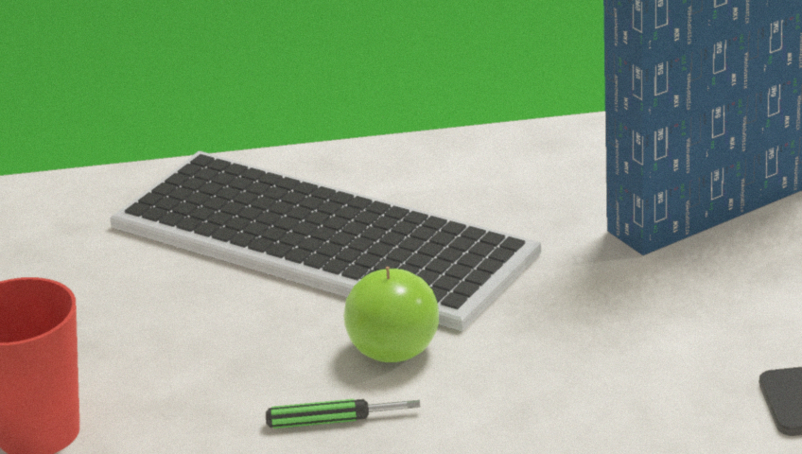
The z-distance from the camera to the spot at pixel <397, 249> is 1.70m.
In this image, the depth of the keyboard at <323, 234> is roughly 1.73m.
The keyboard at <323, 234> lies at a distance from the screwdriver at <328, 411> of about 0.25m.
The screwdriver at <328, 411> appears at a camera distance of 1.52m.
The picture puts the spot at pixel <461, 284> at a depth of 1.65m.
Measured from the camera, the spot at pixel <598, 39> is 3.95m away.
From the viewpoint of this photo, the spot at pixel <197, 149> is 3.67m away.
